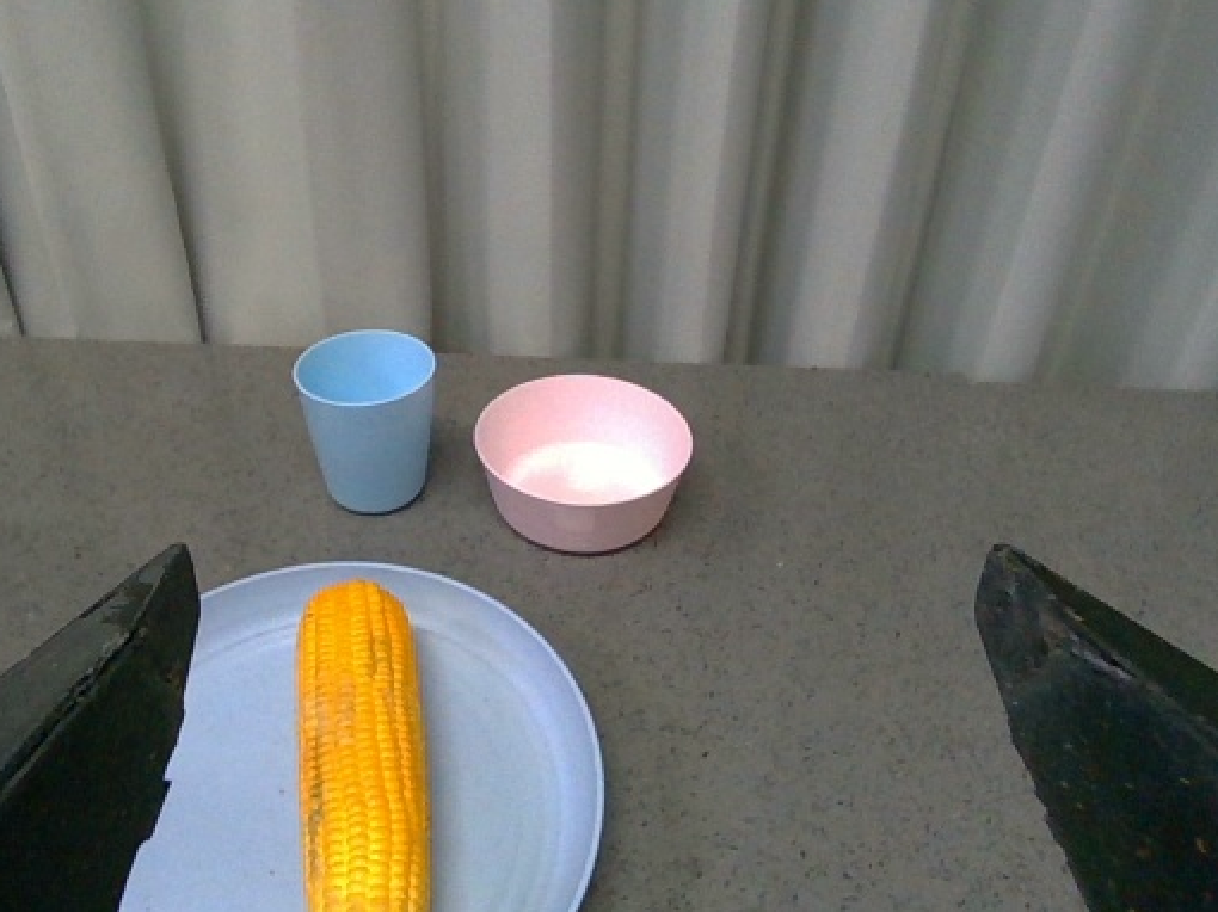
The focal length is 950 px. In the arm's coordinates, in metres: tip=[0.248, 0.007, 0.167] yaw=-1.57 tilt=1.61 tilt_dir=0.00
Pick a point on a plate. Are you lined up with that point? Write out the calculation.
Plate: at (514, 750)
Where the gripper would land if lowered straight down: below the image
Offset right in the image ≈ -0.005 m
Offset up in the image ≈ 0.192 m
Image right, in the arm's axes = (cos(yaw), sin(yaw)) = (cos(-1.57), sin(-1.57)) = (0.001, -1.000)
Image up, in the arm's axes = (-sin(yaw), cos(yaw)) = (1.000, 0.001)
Move = offset right · image right + offset up · image up = -0.005 · (0.001, -1.000) + 0.192 · (1.000, 0.001) = (0.192, 0.005) m
Goal = tip + move = (0.248, 0.007) + (0.192, 0.005) = (0.440, 0.012) m
Distance to move = √(0.192² + 0.005²) = 0.192 m
Lined up (within 0.02 m)? 0.192 ≥ 0.02, so no
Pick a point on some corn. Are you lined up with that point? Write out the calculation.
Corn: at (364, 803)
Where the gripper would land if lowered straight down: below the image
Offset right in the image ≈ -0.058 m
Offset up in the image ≈ 0.138 m
Image right, in the arm's axes = (cos(yaw), sin(yaw)) = (cos(-1.57), sin(-1.57)) = (0.001, -1.000)
Image up, in the arm's axes = (-sin(yaw), cos(yaw)) = (1.000, 0.001)
Move = offset right · image right + offset up · image up = -0.058 · (0.001, -1.000) + 0.138 · (1.000, 0.001) = (0.138, 0.058) m
Goal = tip + move = (0.248, 0.007) + (0.138, 0.058) = (0.386, 0.065) m
Distance to move = √(0.138² + 0.058²) = 0.150 m
Lined up (within 0.02 m)? 0.150 ≥ 0.02, so no
